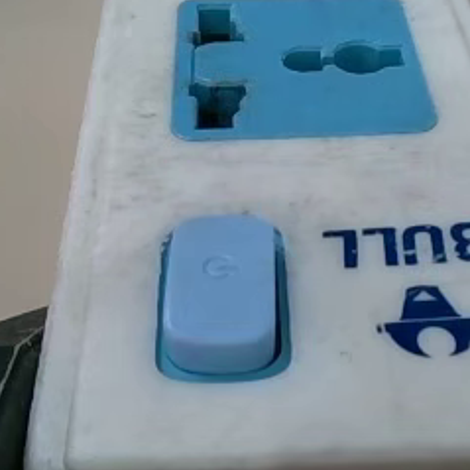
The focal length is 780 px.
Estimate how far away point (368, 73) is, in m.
0.11
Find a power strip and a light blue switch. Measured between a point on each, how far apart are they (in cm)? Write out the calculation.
Power strip: pixel (329, 374), depth: about 6.8 cm
Light blue switch: pixel (221, 297), depth: about 7.1 cm
Offset across the image: about 1.2 cm
Depth offset = 7.1 - 6.8 = 0.3 cm
Total distance = sqrt(offset across the image^2 + depth offset^2) = sqrt(1.2^2 + 0.3^2) = 1.2 cm
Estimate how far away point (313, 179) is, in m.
0.09
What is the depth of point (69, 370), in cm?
7.0
